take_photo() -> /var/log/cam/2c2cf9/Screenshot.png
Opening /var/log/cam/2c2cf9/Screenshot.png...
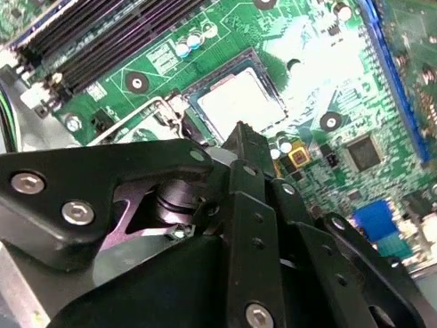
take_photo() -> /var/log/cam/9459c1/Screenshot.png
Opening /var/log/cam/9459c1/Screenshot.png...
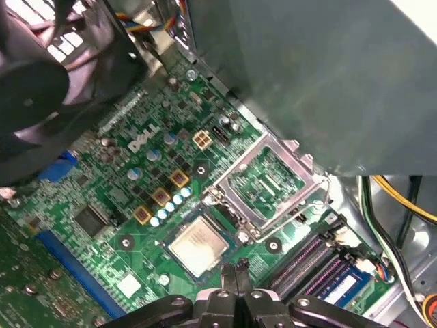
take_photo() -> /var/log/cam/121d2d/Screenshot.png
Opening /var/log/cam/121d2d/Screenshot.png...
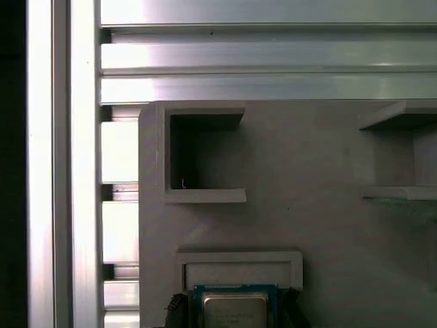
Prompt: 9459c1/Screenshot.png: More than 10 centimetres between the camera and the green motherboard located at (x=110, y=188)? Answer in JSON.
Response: {"estimate": true}

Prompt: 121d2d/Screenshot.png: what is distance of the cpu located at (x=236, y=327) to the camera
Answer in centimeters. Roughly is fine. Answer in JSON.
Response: {"estimate_cm": 15}

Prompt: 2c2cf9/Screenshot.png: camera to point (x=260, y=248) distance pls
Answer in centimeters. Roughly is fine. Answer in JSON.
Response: {"estimate_cm": 8}

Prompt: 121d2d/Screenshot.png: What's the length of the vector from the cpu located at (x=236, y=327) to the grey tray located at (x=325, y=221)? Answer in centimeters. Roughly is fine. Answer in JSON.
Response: {"estimate_cm": 7}

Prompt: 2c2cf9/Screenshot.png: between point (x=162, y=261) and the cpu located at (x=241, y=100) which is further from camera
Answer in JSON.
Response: {"estimate": "cpu located at (x=241, y=100)"}

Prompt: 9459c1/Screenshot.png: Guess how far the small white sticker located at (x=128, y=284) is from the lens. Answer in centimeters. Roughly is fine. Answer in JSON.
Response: {"estimate_cm": 19}

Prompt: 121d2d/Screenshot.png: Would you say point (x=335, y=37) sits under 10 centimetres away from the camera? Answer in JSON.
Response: {"estimate": false}

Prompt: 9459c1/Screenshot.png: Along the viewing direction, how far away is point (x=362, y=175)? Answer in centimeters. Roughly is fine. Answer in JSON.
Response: {"estimate_cm": 14}

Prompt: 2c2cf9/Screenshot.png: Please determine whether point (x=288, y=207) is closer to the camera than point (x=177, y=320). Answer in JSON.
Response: {"estimate": false}

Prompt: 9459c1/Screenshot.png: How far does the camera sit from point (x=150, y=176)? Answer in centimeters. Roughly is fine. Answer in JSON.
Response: {"estimate_cm": 20}

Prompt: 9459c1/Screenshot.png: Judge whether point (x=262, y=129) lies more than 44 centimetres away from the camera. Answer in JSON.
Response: {"estimate": false}

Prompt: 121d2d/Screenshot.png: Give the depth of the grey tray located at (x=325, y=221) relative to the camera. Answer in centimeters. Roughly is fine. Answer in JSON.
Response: {"estimate_cm": 17}

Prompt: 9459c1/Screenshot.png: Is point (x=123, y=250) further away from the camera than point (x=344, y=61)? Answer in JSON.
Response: {"estimate": true}

